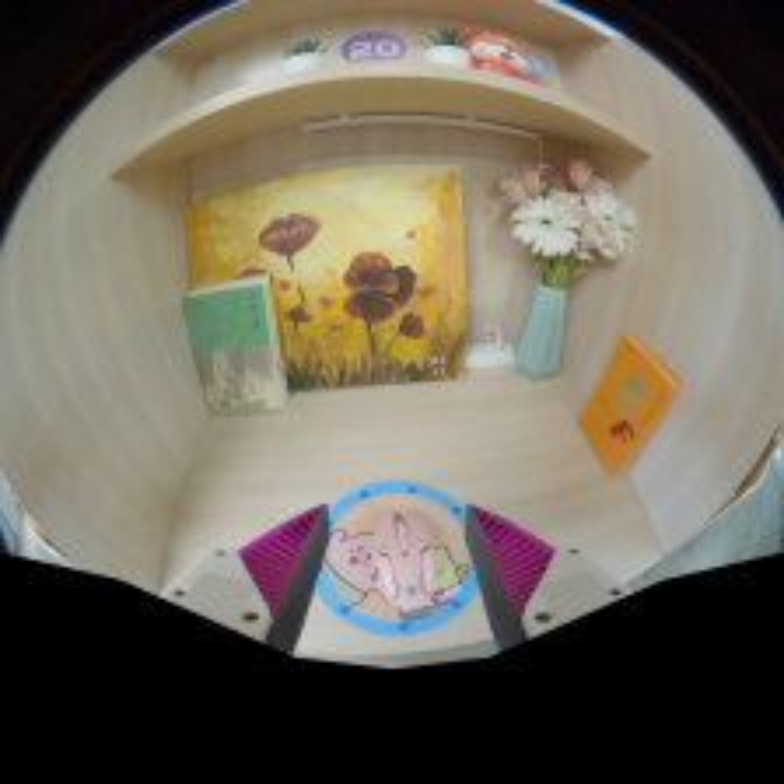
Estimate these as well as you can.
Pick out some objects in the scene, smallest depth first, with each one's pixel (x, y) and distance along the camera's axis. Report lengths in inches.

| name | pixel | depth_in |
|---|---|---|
| orange book | [635, 390] | 13.3 |
| flower bouquet | [572, 218] | 13.3 |
| green book | [232, 327] | 18.4 |
| yellow flower painting | [365, 267] | 18.7 |
| light blue vase | [540, 341] | 20.0 |
| white power strip | [498, 351] | 24.3 |

